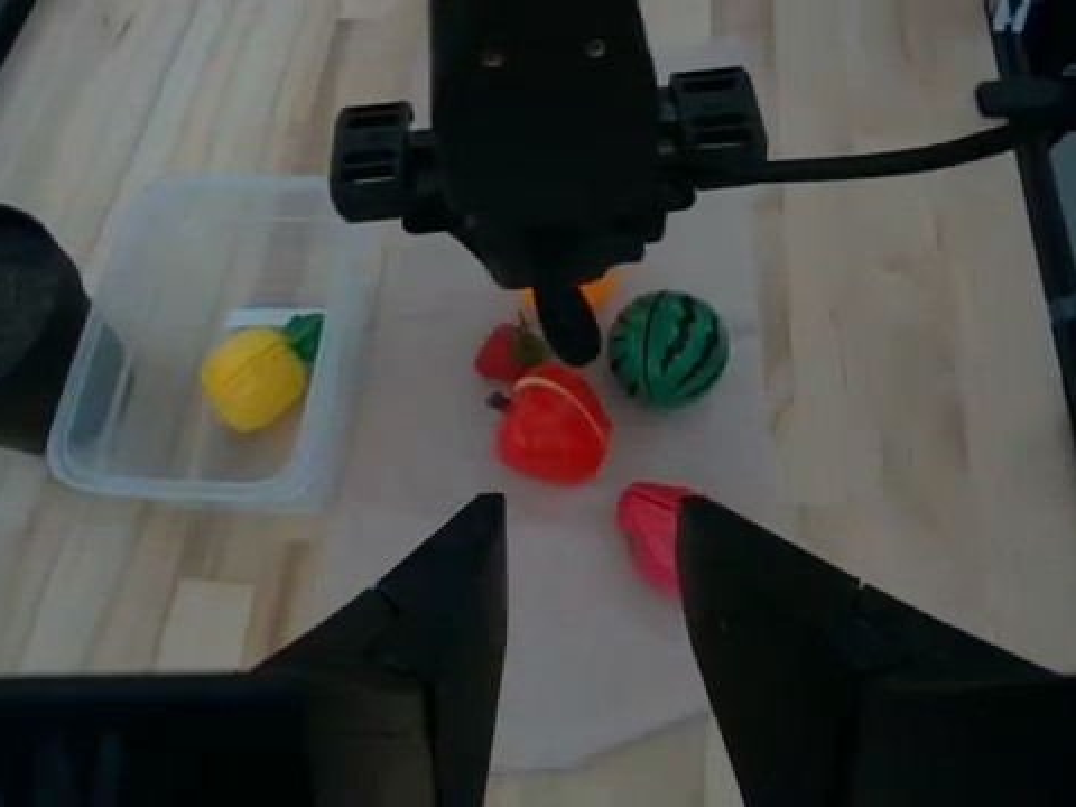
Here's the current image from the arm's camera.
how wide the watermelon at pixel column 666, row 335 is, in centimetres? I'd put it at 6.0 centimetres.
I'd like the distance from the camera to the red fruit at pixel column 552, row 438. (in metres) 0.360 metres from the camera.
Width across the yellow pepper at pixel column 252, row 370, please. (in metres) Looks like 0.048 metres.
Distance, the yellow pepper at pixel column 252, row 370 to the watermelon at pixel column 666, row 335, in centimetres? About 21.4 centimetres.
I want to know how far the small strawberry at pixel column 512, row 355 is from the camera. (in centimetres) Approximately 39.8 centimetres.
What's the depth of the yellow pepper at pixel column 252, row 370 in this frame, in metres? Approximately 0.377 metres.
